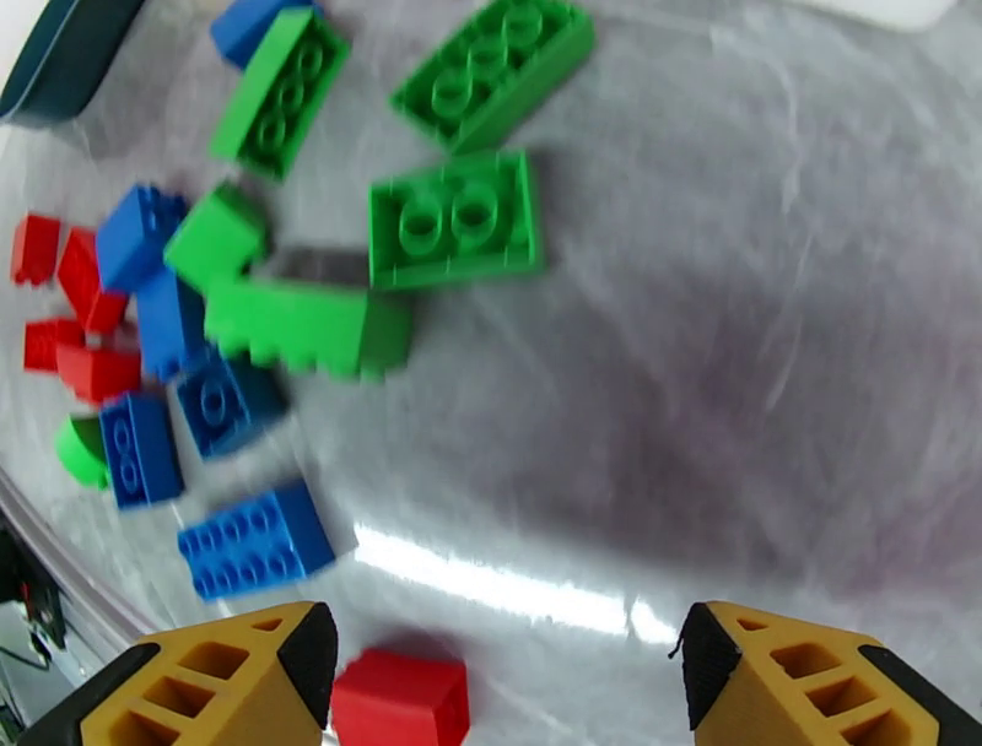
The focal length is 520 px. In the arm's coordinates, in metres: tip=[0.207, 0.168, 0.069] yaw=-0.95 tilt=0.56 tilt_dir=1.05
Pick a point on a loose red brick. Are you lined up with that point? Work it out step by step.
Loose red brick: at (402, 701)
Where the gripper would land: (563, 543)
Gap right in the image ~ -0.044 m
Gap up in the image ~ -0.049 m
Image right, in the arm's axes = (cos(yaw), sin(yaw)) = (cos(-0.95), sin(-0.95)) = (0.582, -0.813)
Image up, in the arm's axes = (-sin(yaw), cos(yaw)) = (0.813, 0.582)
Move = gap right * image right + gap up * image up = -0.044 * (0.582, -0.813) + (-0.049) * (0.813, 0.582) = (-0.065, 0.007) m
Goal = tip + move = (0.207, 0.168) + (-0.065, 0.007) = (0.142, 0.175) m
Distance to move = sqrt((-0.065)**2 + 0.007**2) = 0.065 m
Lined up (within 0.02 m)? 0.065 >= 0.02, so no
